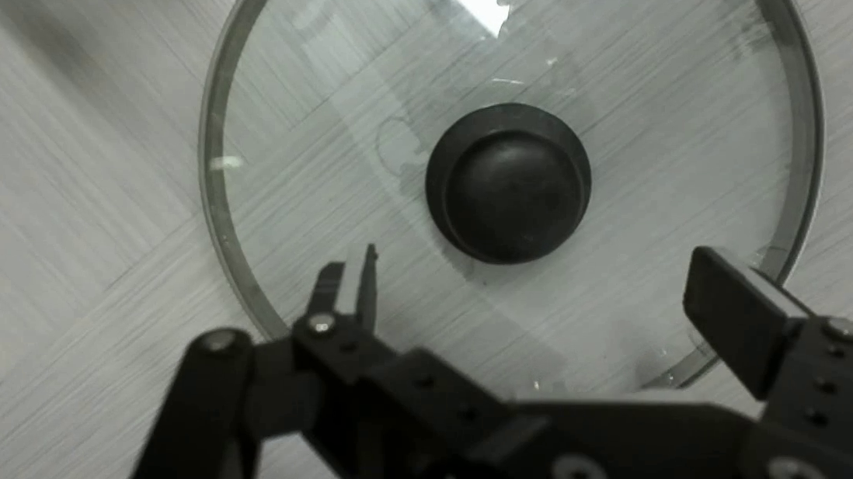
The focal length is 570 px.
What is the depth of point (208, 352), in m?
0.103
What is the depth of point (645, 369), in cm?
25.5
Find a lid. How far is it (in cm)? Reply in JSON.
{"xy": [612, 27], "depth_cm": 22.5}
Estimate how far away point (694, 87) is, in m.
0.227
